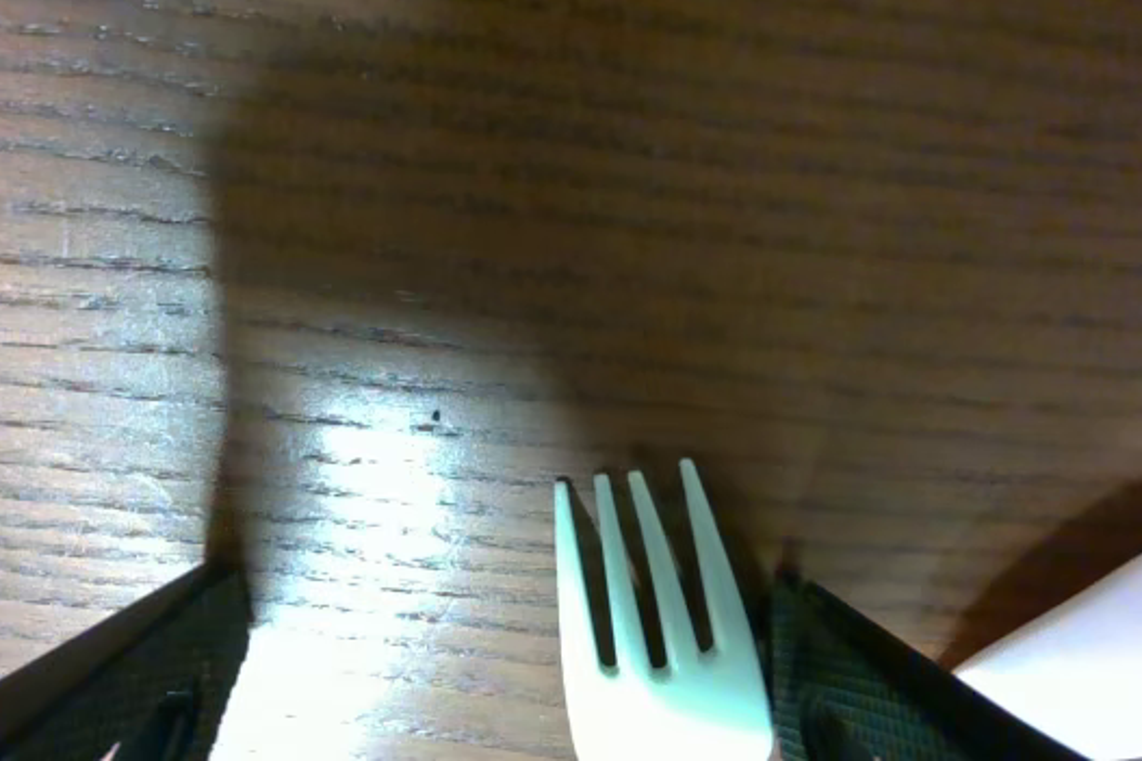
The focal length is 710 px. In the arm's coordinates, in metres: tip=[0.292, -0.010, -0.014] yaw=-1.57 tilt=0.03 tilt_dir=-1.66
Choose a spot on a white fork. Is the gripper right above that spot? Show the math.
White fork: at (685, 710)
Where the gripper would land: (496, 613)
Gap right in the image ≈ 0.022 m
Gap up in the image ≈ -0.003 m
Image right, in the arm's axes = (cos(yaw), sin(yaw)) = (cos(-1.57), sin(-1.57)) = (0.001, -1.000)
Image up, in the arm's axes = (-sin(yaw), cos(yaw)) = (1.000, 0.001)
Move = gap right · image right + gap up · image up = 0.022 · (0.001, -1.000) + (-0.003) · (1.000, 0.001) = (-0.003, -0.022) m
Goal = tip + move = (0.292, -0.010) + (-0.003, -0.022) = (0.289, -0.032) m
Distance to move = √((-0.003)² + (-0.022)²) = 0.022 m
Lined up (within 0.02 m)? 0.022 ≥ 0.02, so no
